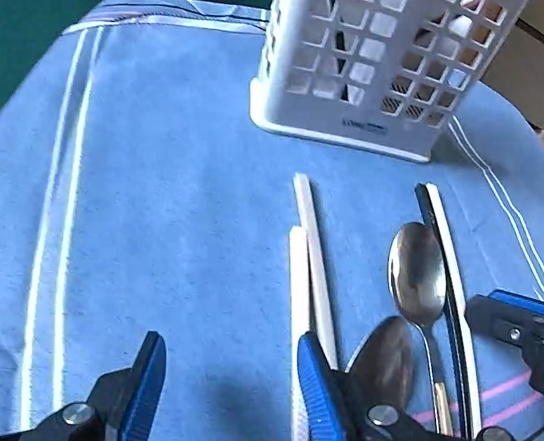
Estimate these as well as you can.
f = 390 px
Tell me the distance between the camera and point (211, 109). Roughly is fine. -> About 0.25 m
Tell me the distance between the camera and point (37, 173). Roughly is fine. -> About 0.18 m
Tell me the distance between the camera and point (296, 54). Roughly is fine. -> About 0.21 m
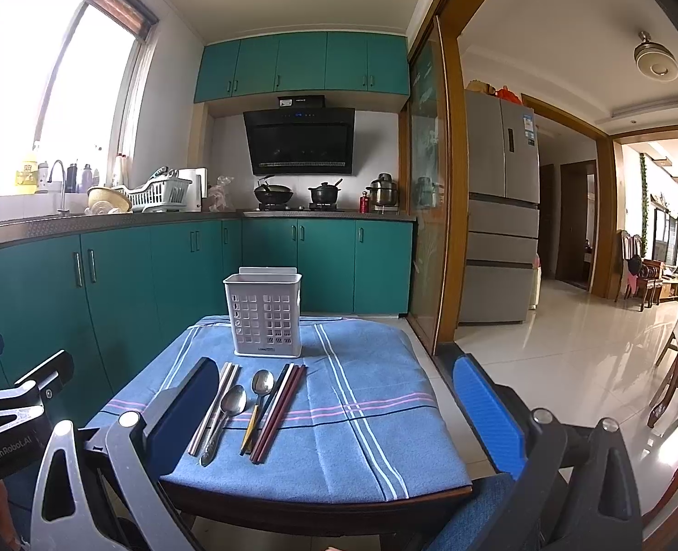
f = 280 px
Tell me the distance between the camera and point (159, 346). Roughly is fine. -> About 0.97 m
Tell me the distance between the camera and point (518, 226). Roughly is fine. -> About 1.86 m
Tell me the distance between the camera and point (449, 439). Roughly is fine. -> About 0.32 m
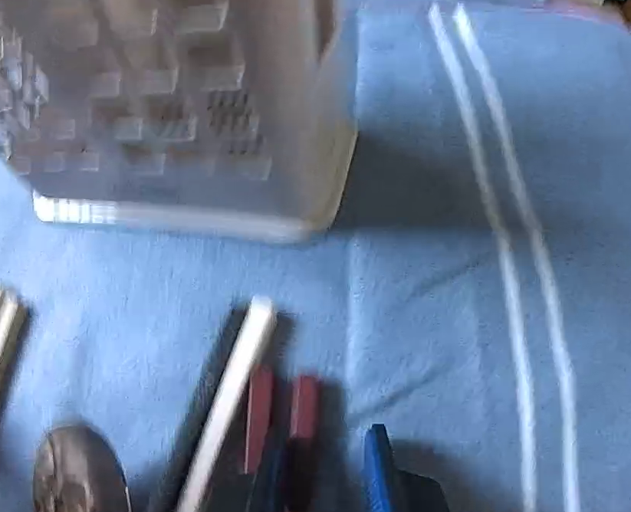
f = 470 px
Tell me the distance between the camera and point (124, 254). Roughly is fine. -> About 0.17 m
Tell me the distance between the camera and point (228, 65). Roughly is fine. -> About 0.10 m
Tell me the distance between the camera and point (24, 114). Roughly is fine. -> About 0.13 m
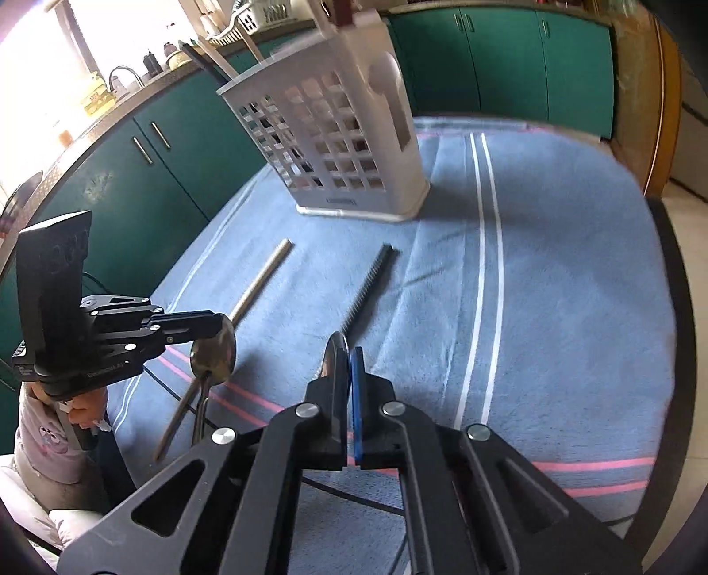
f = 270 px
Tell me the distance between the camera and point (383, 358). Roughly is fine. -> About 0.16 m
Tell me the distance between the camera and point (491, 303). Roughly is fine. -> About 0.15 m
Tell me the distance between the camera and point (555, 400). Roughly is fine. -> About 0.11 m
